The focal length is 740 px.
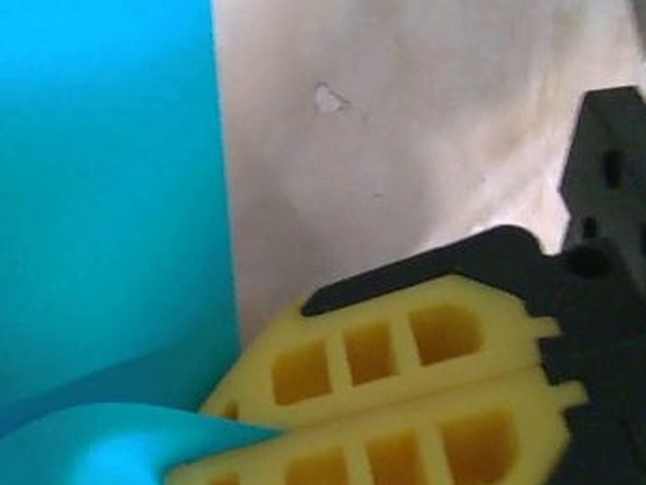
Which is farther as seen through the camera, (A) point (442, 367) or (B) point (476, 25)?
(B) point (476, 25)

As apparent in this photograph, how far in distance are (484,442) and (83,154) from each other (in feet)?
0.224

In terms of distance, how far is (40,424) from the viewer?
3.75 inches

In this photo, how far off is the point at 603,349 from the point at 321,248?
0.064m

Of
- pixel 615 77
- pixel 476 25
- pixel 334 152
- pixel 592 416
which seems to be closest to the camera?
pixel 592 416

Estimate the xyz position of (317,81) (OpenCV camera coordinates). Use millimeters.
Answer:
(-1, -30, 143)

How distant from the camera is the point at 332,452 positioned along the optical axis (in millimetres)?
107

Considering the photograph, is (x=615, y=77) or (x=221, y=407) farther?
(x=615, y=77)

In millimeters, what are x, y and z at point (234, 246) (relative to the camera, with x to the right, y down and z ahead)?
(-16, 1, 130)

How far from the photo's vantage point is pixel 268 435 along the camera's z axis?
4.41 inches

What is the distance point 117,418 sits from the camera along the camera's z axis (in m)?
0.103

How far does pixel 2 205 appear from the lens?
0.091 metres

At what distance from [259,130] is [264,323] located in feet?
0.118

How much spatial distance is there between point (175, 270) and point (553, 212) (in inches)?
6.98

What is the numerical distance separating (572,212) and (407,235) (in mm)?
46

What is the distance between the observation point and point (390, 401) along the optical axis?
109 millimetres

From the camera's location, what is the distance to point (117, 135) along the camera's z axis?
0.105 metres

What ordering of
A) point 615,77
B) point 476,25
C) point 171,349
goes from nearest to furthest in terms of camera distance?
point 171,349 < point 476,25 < point 615,77

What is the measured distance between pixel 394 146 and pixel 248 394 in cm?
7.3

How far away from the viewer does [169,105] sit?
0.112m

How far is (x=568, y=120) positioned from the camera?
0.856ft

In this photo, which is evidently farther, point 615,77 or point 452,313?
point 615,77

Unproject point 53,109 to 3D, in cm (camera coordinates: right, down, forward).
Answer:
(-3.6, -1.8, 9.5)
